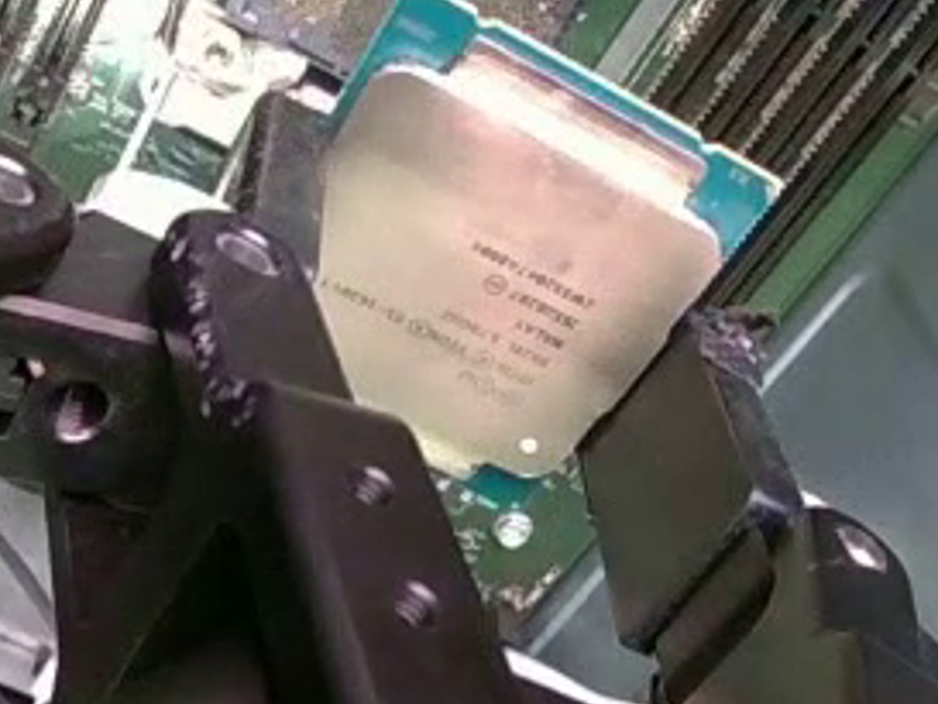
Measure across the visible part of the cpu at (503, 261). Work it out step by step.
Actual size ≈ 4.2 cm
Opposite edges: (323, 158), (657, 350)
Size in the image = √((657 − 323)² + (350 − 158)²) = 385 px
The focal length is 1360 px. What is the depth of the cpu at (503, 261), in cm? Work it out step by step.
Depth = focal length × actual size ÷ size in the image = 1360 × 4.2 ÷ 385 = 14.8 cm
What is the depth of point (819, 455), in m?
0.23
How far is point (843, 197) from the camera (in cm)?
23.9
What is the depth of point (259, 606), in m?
0.08
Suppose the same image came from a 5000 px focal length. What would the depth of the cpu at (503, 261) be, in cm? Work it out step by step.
Depth = focal length × actual size ÷ size in the image = 5000 × 4.2 ÷ 385 = 54.5 cm
